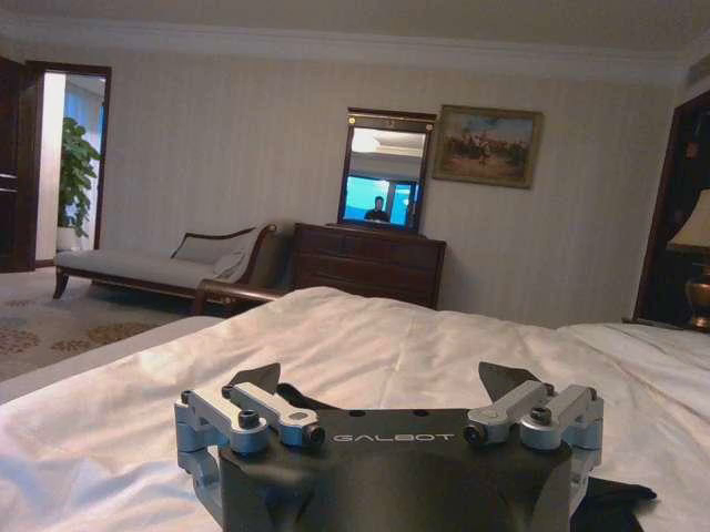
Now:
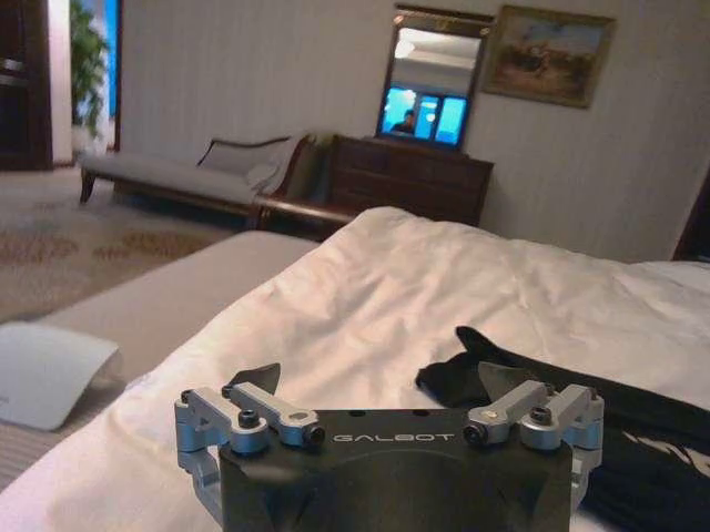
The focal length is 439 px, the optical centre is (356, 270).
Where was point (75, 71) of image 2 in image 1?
[65, 178]
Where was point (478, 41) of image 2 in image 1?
[424, 135]
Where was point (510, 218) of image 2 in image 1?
[469, 293]
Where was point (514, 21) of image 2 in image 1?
[454, 118]
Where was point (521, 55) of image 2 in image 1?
[464, 145]
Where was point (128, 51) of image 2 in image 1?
[109, 156]
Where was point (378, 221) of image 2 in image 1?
[301, 299]
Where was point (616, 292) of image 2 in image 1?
[509, 354]
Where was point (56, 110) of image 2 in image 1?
[42, 213]
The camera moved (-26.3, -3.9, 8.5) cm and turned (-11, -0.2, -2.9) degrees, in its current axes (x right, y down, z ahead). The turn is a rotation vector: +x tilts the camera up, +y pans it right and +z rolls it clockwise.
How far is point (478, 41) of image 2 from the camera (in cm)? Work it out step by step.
In image 1: (424, 135)
Lens distortion: small
Without the rotation = (424, 135) rotated by (11, 0.2, 2.9) degrees = (441, 40)
Shift in x = 441 − 478 = -37 px
Pixels from centre = 441 − 356 = 85 px
Depth = (focal length × move right − pixels from centre × move ahead) / shift = (439 × (-26.3) − 85 × 8.5) / (-37) = (-11545.7 − 722.5) / (-37) = -12268.2 / (-37) = 331.6 cm
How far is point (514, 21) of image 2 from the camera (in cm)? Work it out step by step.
In image 1: (454, 118)
Lens distortion: small
Without the rotation = (454, 118) rotated by (11, 0.2, 2.9) degrees = (475, 21)
Shift in x = 475 − 514 = -39 px
Pixels from centre = 475 − 356 = 119 px
Depth = (focal length × move right − pixels from centre × move ahead) / shift = (439 × (-26.3) − 119 × 8.5) / (-39) = (-11545.7 − 1011.5) / (-39) = -12557.2 / (-39) = 322.0 cm
